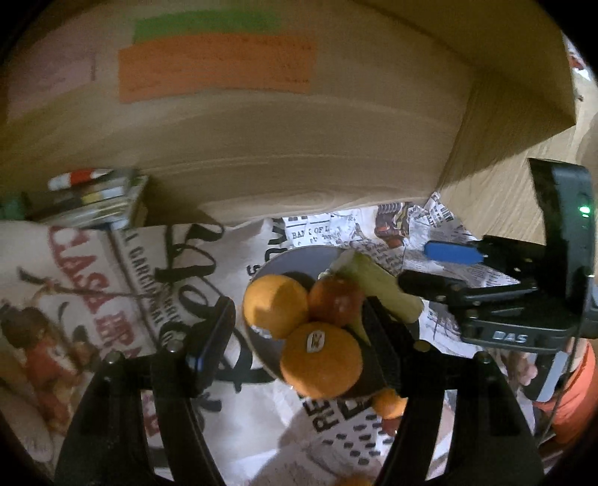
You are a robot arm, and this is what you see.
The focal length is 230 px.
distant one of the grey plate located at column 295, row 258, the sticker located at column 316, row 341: the grey plate
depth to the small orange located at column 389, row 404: 0.152 meters
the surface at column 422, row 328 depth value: 0.240 meters
